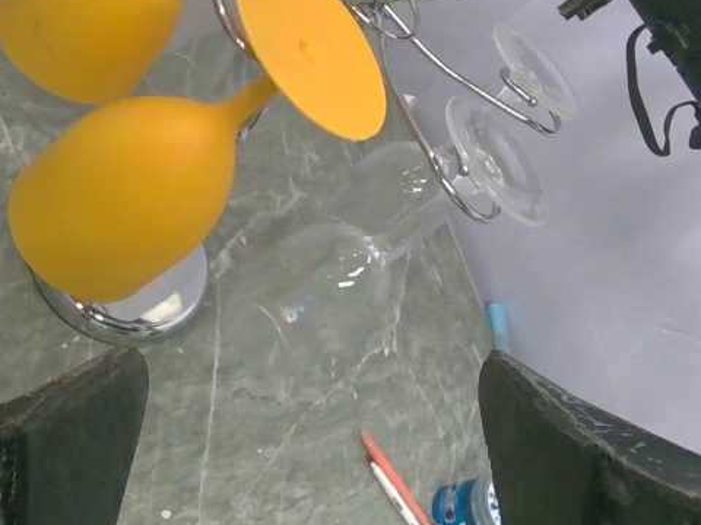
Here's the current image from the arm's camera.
Given the spot at (408, 368) and the spot at (66, 10), the farther one from the lens is the spot at (408, 368).
The camera depth at the spot at (479, 254) is 35.0 inches.
distance from the spot at (105, 83) to the spot at (66, 10) is roughly 1.9 inches
From the spot at (698, 194) to the spot at (408, 368) it is 14.4 inches.
